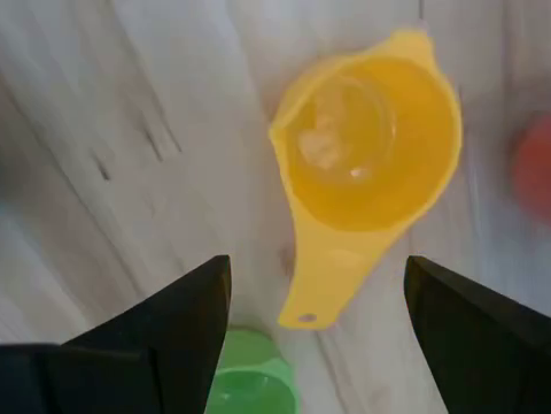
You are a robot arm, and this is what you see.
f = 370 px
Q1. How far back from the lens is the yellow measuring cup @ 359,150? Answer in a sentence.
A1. Measured from the camera, the yellow measuring cup @ 359,150 is 183 millimetres away.

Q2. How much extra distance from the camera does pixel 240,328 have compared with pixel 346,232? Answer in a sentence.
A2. The depth of pixel 240,328 exceeds that of pixel 346,232 by 69 millimetres.

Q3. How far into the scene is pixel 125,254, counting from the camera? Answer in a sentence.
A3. From where the picture was taken, pixel 125,254 is about 190 millimetres away.

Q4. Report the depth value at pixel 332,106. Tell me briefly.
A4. Looking through the camera, pixel 332,106 is about 174 millimetres away.

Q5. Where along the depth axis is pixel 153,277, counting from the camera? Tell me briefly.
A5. The range from the camera to pixel 153,277 is 197 millimetres.

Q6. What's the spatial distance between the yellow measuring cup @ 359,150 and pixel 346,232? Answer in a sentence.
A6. The distance of the yellow measuring cup @ 359,150 from pixel 346,232 is about 53 millimetres.

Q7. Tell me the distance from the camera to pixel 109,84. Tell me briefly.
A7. The camera is separated from pixel 109,84 by 159 millimetres.

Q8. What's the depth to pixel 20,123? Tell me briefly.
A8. The camera's distance to pixel 20,123 comes out to 159 millimetres.

